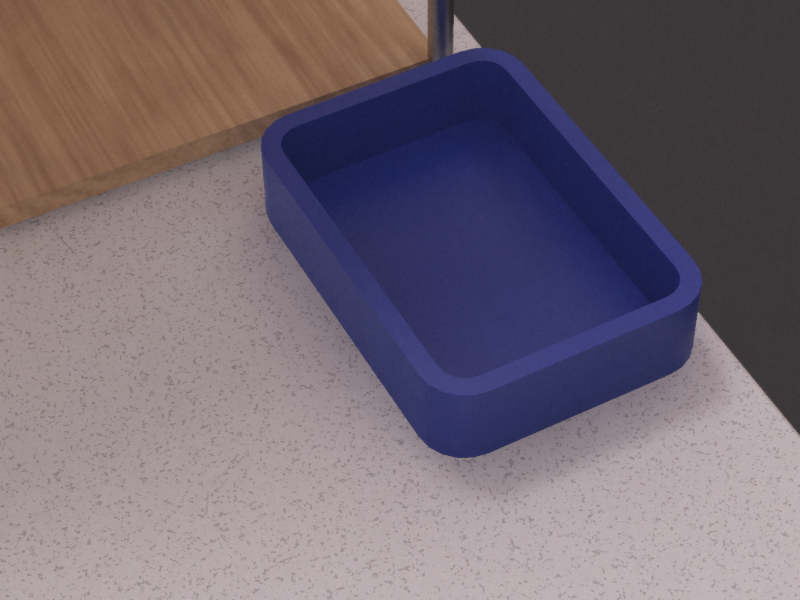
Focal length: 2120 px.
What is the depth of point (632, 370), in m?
0.69
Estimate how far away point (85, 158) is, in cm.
75.8
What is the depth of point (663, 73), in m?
1.78
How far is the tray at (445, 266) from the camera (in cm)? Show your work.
Physical span ≈ 10.7 cm
Edge pixels: (348, 334), (603, 157)
Apparent span = √((603 - 348)² + (334 - 157)²) = 310 px
Distance = focal length × physical span / apparent span = 2120 × 10.7 / 310 = 73.2 cm
